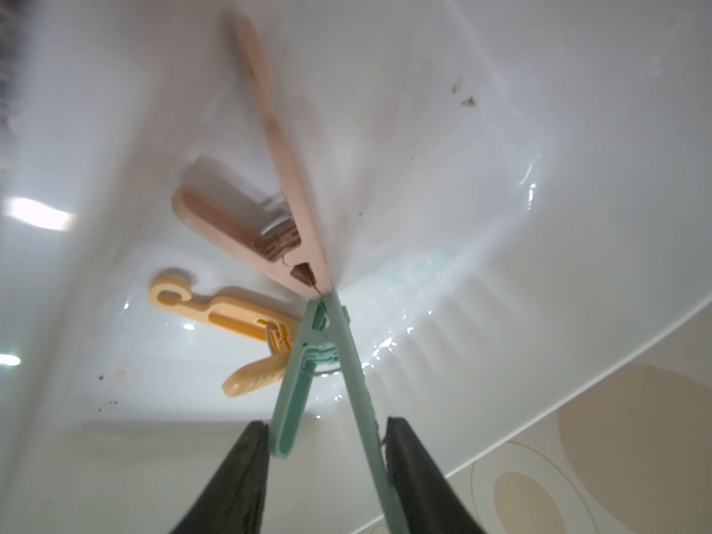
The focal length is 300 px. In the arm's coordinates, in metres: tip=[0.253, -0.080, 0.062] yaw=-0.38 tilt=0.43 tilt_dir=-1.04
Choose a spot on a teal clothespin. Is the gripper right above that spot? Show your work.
Teal clothespin: pixel (323, 341)
Where the gripper would land: (308, 371)
Error right in the picture ≈ 0.006 m
Error up in the picture ≈ 0.012 m
Picture right, in the arm's axes = (cos(yaw), sin(yaw)) = (cos(-0.38), sin(-0.38)) = (0.929, -0.371)
Picture up, in the arm's axes = (-sin(yaw), cos(yaw)) = (0.371, 0.929)
Move = error right × picture right + error up × picture up = 0.006 × (0.929, -0.371) + 0.012 × (0.371, 0.929) = (0.010, 0.009) m
Goal = tip + move = (0.253, -0.080) + (0.010, 0.009) = (0.263, -0.071) m
Length of the move = √(0.010² + 0.009²) = 0.013 m
Lined up (within 0.02 m)? 0.013 < 0.02, so yes
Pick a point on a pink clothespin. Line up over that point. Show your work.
Pink clothespin: pixel (281, 251)
Where the gripper would land: (308, 371)
Error right in the picture ≈ -0.003 m
Error up in the picture ≈ 0.042 m
Picture right, in the arm's axes = (cos(yaw), sin(yaw)) = (cos(-0.38), sin(-0.38)) = (0.929, -0.371)
Picture up, in the arm's axes = (-sin(yaw), cos(yaw)) = (0.371, 0.929)
Move = error right × picture right + error up × picture up = -0.003 × (0.929, -0.371) + 0.042 × (0.371, 0.929) = (0.013, 0.040) m
Goal = tip + move = (0.253, -0.080) + (0.013, 0.040) = (0.266, -0.040) m
Length of the move = √(0.013² + 0.040²) = 0.042 m
Already lined up (within 0.02 m)? 0.042 ≥ 0.02, so no
